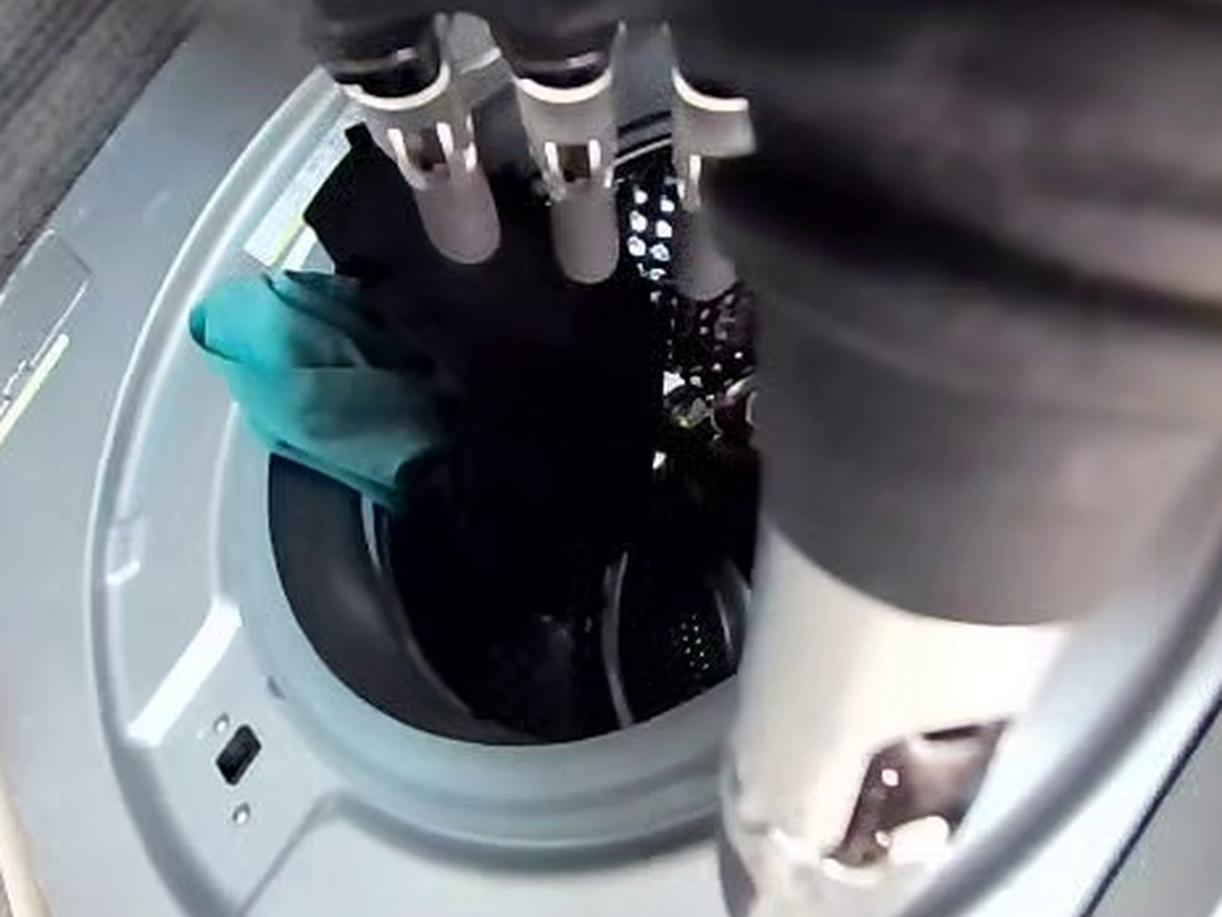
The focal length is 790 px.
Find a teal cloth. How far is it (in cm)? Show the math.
Location: (338, 396)
Edges: (236, 280), (405, 468)
Apparent size = sqrt((405 - 236)^2 + (468 - 280)^2) = 253 px
True size: about 11.2 cm
Distance from the camera = focal length * true size / apparent size = 790 * 11.2 / 253 = 35.0 cm
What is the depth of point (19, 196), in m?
0.503
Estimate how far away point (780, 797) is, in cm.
9.1
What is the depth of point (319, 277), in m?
0.352
